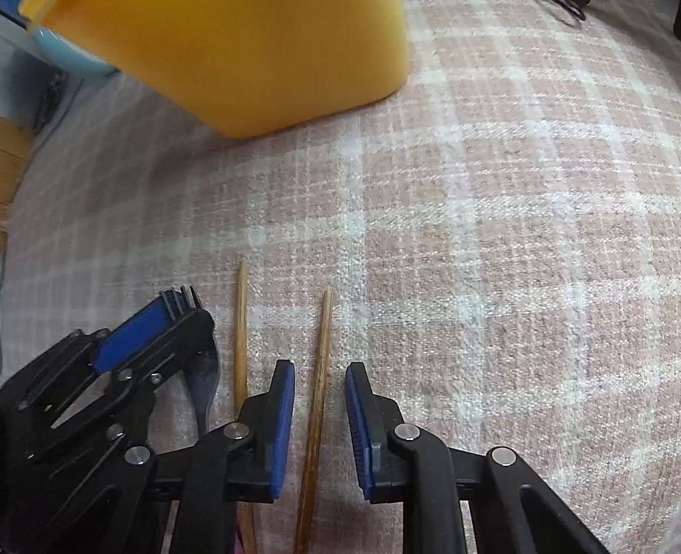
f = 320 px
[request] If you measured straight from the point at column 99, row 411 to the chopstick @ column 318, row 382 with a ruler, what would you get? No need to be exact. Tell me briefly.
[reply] My estimate is 91 millimeters.
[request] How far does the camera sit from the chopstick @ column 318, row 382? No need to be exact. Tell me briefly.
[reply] I'd say 132 millimeters.
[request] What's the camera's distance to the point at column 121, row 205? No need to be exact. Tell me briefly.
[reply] About 194 millimeters from the camera.
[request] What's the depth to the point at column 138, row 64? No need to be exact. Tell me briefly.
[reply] The camera is 90 millimeters from the point at column 138, row 64.
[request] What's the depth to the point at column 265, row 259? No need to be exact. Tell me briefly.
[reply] Somewhere near 150 millimeters.
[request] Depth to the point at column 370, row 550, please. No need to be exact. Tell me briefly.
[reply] The point at column 370, row 550 sits about 111 millimeters away.
